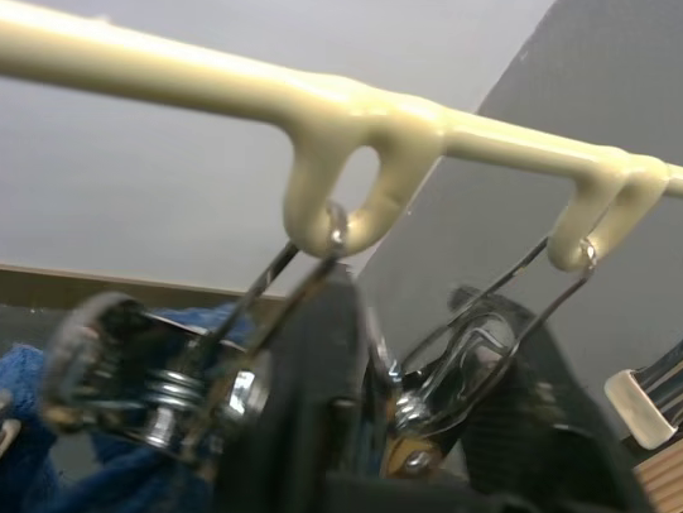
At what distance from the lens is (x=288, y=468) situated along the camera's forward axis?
2.52 inches

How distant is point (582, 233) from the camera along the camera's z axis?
96mm

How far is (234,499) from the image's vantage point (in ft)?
0.211

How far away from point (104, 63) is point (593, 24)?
90.3 cm

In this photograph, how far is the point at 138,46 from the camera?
0.066 m

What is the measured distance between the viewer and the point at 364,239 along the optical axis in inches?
3.61

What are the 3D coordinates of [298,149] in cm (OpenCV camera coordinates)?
(-0.7, -1.7, 7.9)

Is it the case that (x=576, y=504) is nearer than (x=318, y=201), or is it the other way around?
(x=576, y=504)

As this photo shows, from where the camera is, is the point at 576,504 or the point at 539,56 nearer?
the point at 576,504

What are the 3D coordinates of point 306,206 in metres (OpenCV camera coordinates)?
(-0.006, -0.008, 0.085)

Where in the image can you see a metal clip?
(448, 374)

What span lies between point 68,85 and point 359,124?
0.039m

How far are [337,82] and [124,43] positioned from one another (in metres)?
0.030

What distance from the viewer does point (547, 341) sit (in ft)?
0.264

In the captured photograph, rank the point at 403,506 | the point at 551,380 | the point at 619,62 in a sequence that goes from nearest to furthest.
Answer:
the point at 403,506
the point at 551,380
the point at 619,62

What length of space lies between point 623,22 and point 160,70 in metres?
0.880

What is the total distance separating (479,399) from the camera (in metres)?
0.078

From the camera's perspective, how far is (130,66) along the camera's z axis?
65mm
